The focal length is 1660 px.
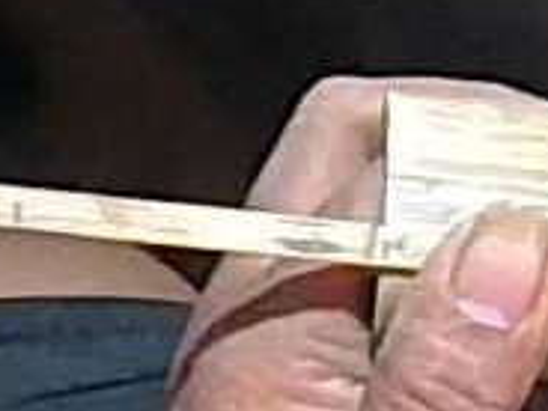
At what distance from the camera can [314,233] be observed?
266 millimetres

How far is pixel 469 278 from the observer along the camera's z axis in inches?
10.17

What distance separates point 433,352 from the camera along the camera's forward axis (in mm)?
258

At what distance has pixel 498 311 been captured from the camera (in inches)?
10.16

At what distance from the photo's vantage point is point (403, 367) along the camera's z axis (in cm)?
26.0

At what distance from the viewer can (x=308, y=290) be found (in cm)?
27.7

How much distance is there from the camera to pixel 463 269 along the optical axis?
25.8 cm

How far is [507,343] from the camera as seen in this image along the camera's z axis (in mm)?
259

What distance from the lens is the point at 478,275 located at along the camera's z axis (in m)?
0.26
